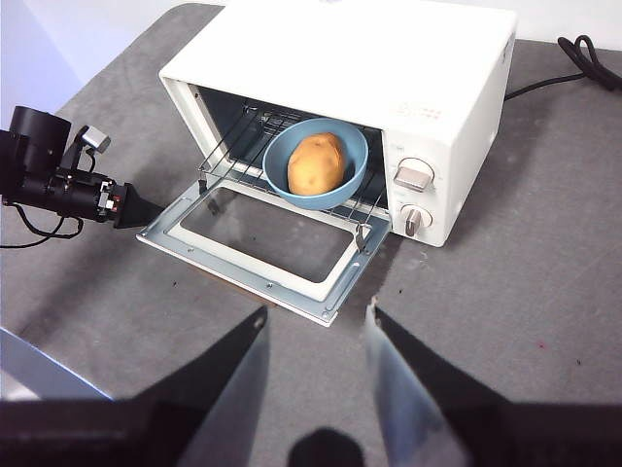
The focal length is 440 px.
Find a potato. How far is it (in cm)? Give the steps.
Pixel: (316, 165)
Edges: (288, 163), (344, 163)
Apparent span = 344 - 288 = 56 px
True span: about 6.4 cm
Depth = focal length * true span / apparent span = 440 * 6.4 / 56 = 50.3 cm
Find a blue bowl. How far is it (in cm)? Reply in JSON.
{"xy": [277, 155], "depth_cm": 51.4}
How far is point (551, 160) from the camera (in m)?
0.60
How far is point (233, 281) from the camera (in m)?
0.50
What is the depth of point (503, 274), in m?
0.52
